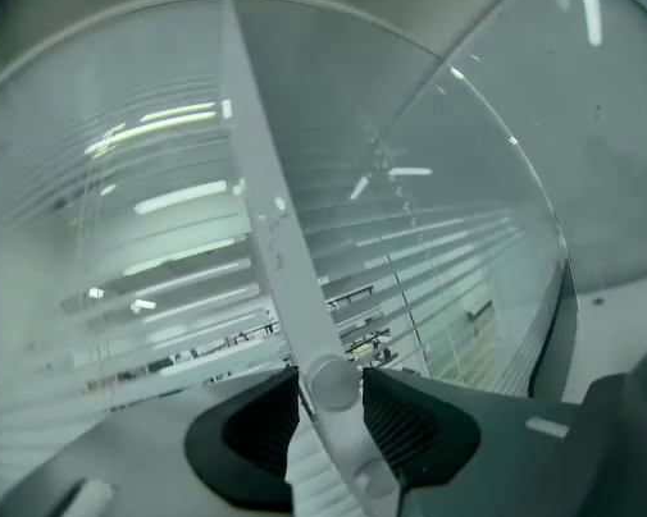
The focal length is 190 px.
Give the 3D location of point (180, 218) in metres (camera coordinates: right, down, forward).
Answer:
(-0.128, -0.038, 0.152)

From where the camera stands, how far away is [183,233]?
0.150 metres

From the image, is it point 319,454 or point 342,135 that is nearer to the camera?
point 319,454

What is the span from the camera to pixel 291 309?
0.134 m

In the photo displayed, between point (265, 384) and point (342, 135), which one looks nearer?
point (265, 384)

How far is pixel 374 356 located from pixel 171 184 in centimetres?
26.1

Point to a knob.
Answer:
(336,389)

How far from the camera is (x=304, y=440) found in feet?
0.388

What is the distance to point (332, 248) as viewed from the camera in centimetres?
19.6

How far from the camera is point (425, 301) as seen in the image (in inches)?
8.29

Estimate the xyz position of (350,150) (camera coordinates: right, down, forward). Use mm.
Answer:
(36, -152, 253)

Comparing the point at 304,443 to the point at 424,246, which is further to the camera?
the point at 424,246

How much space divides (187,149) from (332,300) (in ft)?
0.730

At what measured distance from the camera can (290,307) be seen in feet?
0.439

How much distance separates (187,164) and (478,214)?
463 millimetres

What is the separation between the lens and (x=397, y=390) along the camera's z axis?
6.3 centimetres

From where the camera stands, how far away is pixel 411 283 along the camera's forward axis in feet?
0.692

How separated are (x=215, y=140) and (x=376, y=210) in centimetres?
20.3
